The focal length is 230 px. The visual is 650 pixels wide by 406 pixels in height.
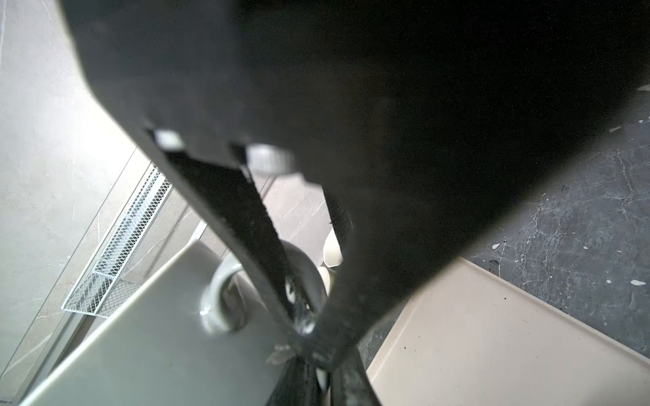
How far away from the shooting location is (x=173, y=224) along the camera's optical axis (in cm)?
53.1

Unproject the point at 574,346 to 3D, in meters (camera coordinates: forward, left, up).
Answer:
(0.186, -0.204, -0.117)

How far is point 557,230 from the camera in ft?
0.760

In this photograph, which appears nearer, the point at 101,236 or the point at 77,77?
the point at 77,77

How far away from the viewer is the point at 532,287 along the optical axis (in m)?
0.226

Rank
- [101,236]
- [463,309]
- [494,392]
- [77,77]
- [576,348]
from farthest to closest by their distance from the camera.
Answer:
[101,236] → [77,77] → [463,309] → [494,392] → [576,348]

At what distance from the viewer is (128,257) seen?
17.05 inches

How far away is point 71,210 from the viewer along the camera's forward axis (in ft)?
1.555

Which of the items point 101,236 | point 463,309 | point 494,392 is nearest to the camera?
point 494,392

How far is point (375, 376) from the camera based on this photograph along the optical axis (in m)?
0.317

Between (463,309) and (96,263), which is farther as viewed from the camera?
(96,263)

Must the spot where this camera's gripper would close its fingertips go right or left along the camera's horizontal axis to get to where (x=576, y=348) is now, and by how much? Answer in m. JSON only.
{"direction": "right", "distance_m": 0.205}

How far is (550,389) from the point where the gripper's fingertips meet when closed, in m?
0.229

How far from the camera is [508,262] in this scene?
25.4 cm

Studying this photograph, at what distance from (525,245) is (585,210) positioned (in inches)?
2.27

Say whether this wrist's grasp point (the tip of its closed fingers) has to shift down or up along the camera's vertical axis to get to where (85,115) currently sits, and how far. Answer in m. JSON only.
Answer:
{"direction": "up", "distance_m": 0.198}

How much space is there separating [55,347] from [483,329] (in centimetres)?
80.5

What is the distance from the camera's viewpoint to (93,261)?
1.463ft

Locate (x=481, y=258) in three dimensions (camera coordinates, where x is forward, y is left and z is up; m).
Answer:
(0.278, -0.192, -0.074)

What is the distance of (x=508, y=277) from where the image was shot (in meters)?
0.247

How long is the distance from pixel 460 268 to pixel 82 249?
72.4 cm

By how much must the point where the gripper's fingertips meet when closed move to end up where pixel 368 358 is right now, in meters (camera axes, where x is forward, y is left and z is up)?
(0.247, -0.066, -0.182)

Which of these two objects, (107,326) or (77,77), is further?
(77,77)

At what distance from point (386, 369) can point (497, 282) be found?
17.8 centimetres

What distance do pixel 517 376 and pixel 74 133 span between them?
768mm

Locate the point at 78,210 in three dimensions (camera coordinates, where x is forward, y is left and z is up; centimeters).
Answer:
(47.7, 51.7, -3.4)

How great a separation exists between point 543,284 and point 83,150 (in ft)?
2.505
